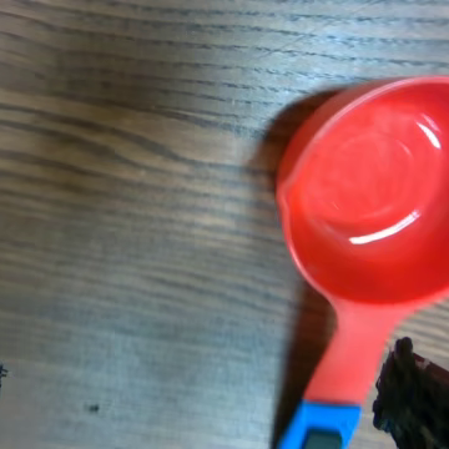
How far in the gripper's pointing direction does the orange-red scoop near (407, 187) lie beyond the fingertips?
2.0 inches
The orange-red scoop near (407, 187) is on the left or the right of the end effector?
right
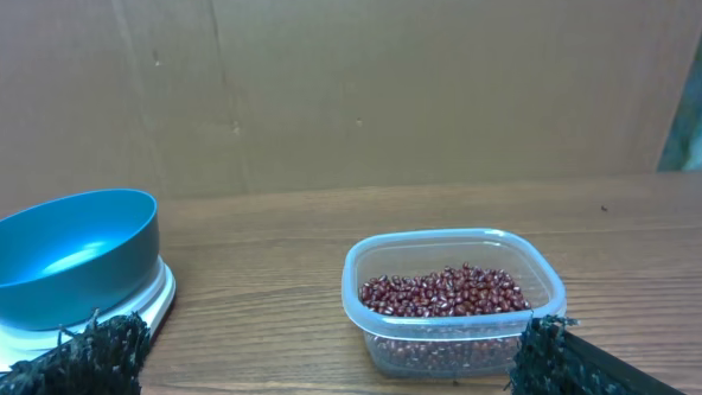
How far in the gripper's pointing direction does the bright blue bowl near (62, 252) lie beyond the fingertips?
10.7 inches
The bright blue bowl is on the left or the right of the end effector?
left
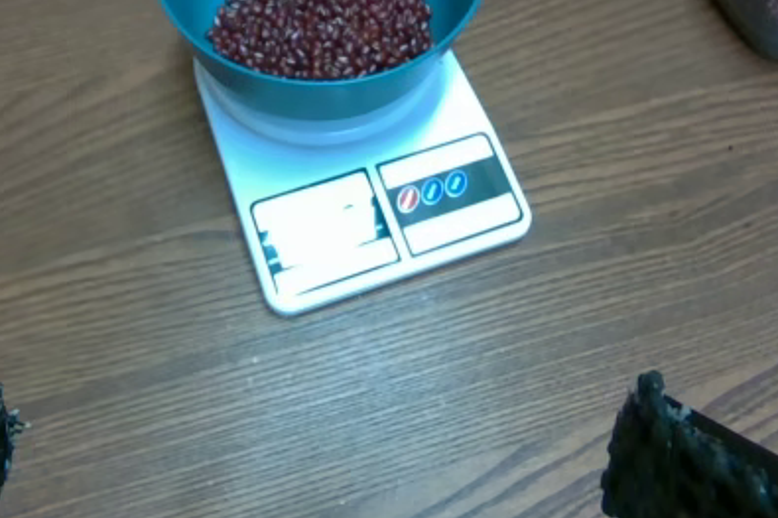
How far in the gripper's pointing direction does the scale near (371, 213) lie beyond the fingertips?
9.4 inches
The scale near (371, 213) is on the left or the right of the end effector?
right
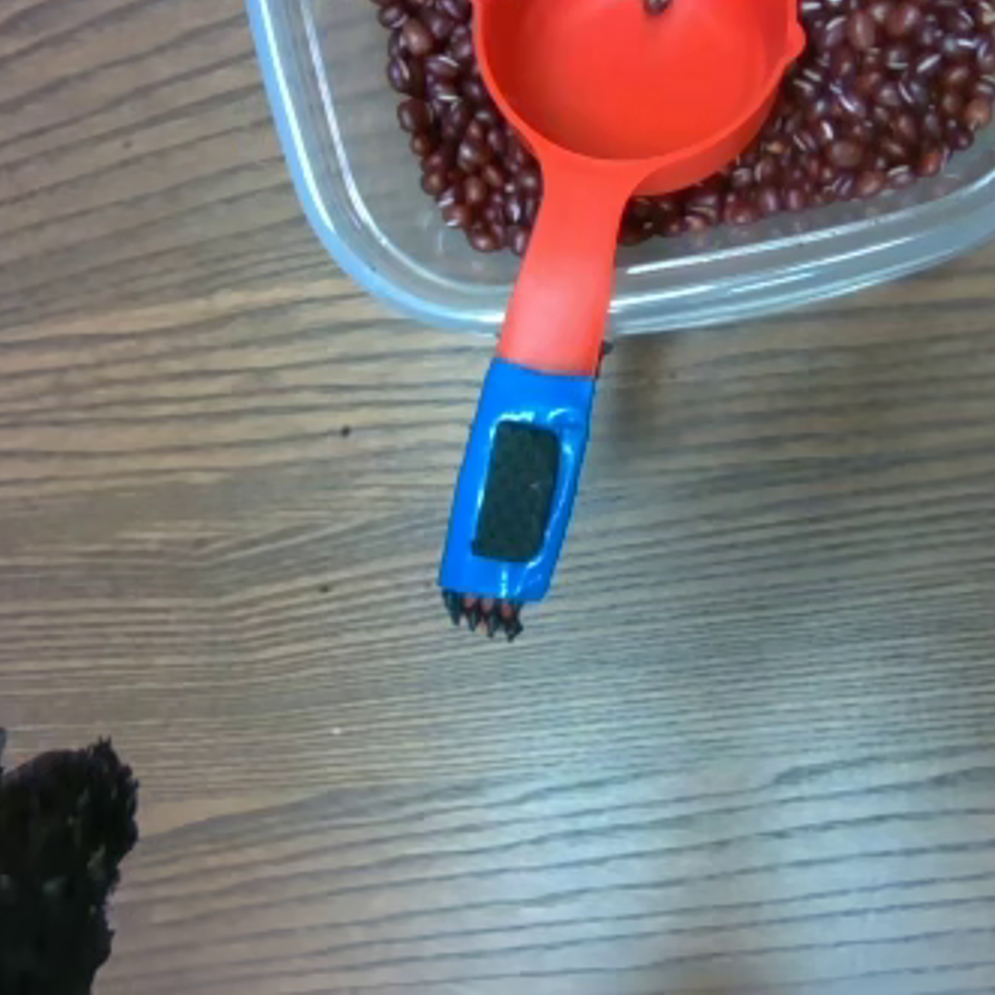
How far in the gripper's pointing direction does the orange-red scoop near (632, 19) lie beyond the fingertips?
5.8 inches
